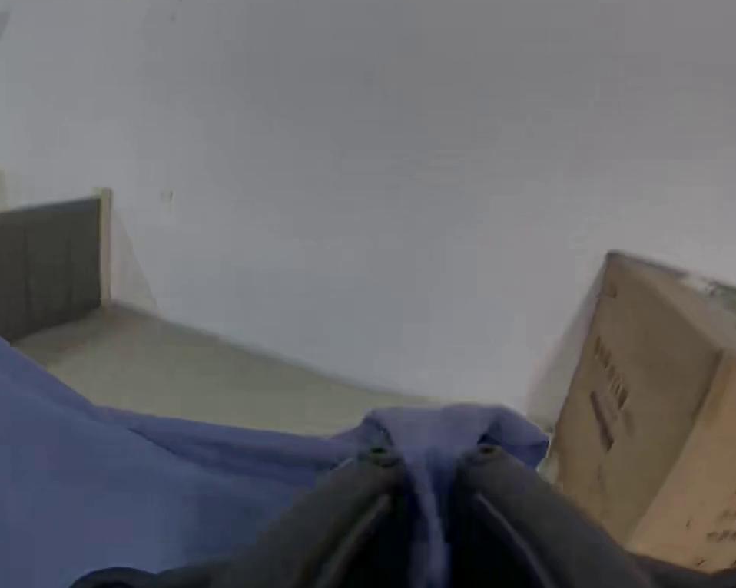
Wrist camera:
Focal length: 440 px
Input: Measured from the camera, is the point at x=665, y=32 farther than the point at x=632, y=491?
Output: Yes
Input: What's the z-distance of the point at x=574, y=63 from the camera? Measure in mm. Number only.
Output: 849
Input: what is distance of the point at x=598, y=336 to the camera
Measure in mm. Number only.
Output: 924
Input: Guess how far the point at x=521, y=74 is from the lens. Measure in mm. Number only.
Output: 895
